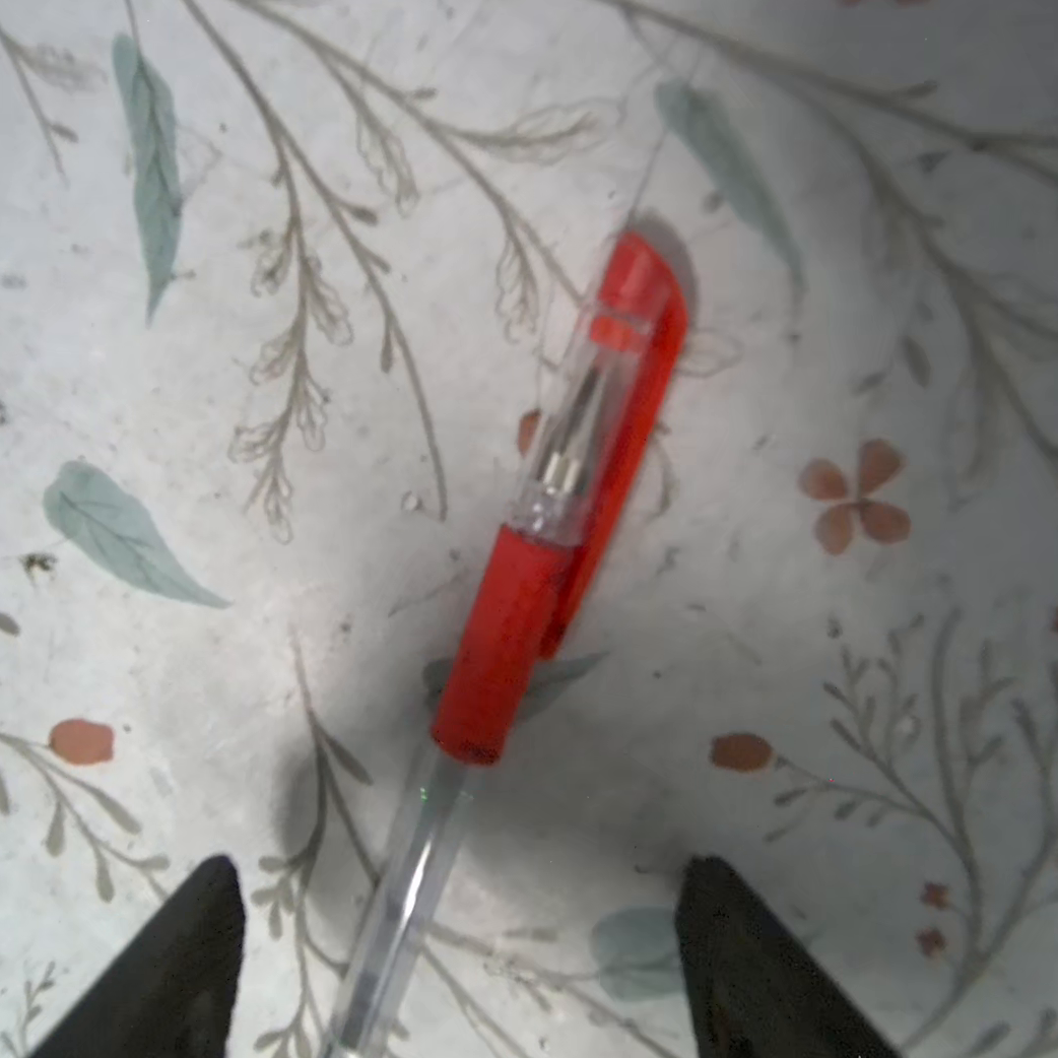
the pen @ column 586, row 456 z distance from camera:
0.09 m.
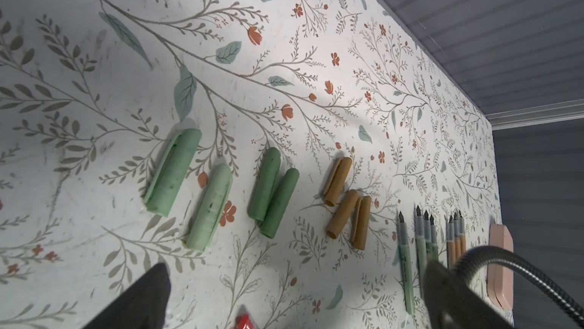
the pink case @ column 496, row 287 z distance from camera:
0.54 m.
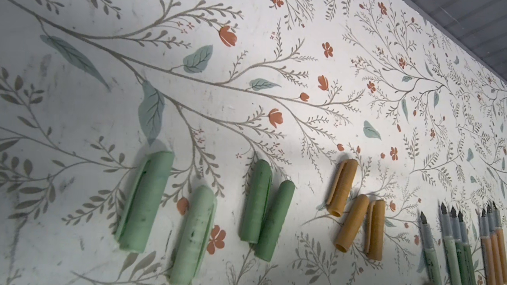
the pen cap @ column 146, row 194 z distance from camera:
0.15 m.
